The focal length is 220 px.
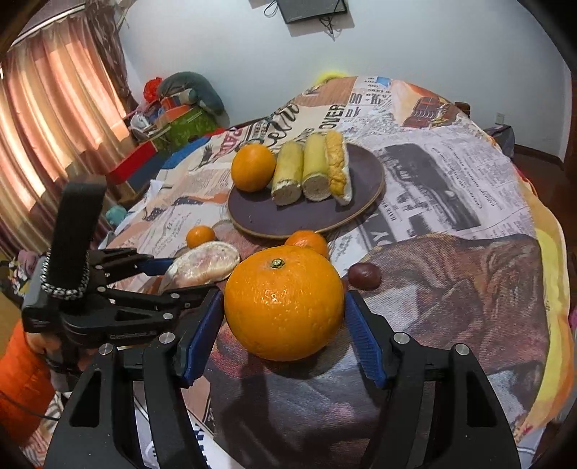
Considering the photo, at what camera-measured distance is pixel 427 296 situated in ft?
0.44

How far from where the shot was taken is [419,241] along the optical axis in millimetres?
167

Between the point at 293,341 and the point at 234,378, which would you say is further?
the point at 234,378

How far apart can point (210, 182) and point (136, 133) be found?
1.75 meters

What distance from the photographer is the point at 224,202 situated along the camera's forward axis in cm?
30.1

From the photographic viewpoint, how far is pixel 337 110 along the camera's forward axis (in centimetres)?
48.0

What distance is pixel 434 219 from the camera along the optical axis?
0.582 ft

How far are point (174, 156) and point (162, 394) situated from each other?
1.15 m

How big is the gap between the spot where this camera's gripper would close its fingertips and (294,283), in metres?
0.03

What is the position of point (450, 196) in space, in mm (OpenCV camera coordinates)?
(186, -47, 191)

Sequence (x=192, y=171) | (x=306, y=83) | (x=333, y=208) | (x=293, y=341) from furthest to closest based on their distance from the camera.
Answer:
(x=306, y=83), (x=192, y=171), (x=333, y=208), (x=293, y=341)

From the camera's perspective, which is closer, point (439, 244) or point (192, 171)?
point (439, 244)

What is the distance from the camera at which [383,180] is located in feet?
0.70

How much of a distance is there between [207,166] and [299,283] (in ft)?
1.22

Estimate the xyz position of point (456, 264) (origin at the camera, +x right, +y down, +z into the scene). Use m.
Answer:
(0.145, 0.021, 0.143)

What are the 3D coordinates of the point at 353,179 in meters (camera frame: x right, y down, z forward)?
(0.084, -0.069, 0.245)

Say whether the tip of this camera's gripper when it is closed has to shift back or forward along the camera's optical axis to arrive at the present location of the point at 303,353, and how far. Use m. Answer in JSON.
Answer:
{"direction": "back", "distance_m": 0.030}

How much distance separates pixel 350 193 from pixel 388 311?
120mm

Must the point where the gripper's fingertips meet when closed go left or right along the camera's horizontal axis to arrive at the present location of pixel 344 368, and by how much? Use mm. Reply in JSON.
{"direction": "right", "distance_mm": 39}

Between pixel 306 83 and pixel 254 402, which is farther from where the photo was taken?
pixel 306 83

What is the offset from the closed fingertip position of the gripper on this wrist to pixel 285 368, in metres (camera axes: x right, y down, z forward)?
(0.001, 0.049, 0.001)

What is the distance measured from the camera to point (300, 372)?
12.6cm

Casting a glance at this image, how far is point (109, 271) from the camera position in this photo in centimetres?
15.7

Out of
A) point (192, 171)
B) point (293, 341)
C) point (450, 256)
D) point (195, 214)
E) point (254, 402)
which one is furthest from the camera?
point (192, 171)

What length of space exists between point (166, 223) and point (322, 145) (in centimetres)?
24.5

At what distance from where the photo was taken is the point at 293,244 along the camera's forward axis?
6.89 inches

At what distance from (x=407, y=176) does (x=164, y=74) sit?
84.22 inches
